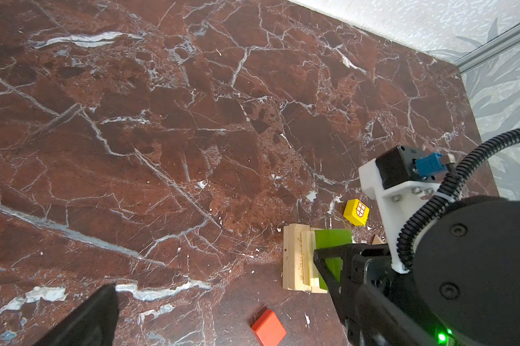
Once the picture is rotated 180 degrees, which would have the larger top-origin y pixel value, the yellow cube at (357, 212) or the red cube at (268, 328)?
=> the yellow cube
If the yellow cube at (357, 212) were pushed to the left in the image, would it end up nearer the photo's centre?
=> yes
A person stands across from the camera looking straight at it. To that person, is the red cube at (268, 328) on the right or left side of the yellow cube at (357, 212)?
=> right
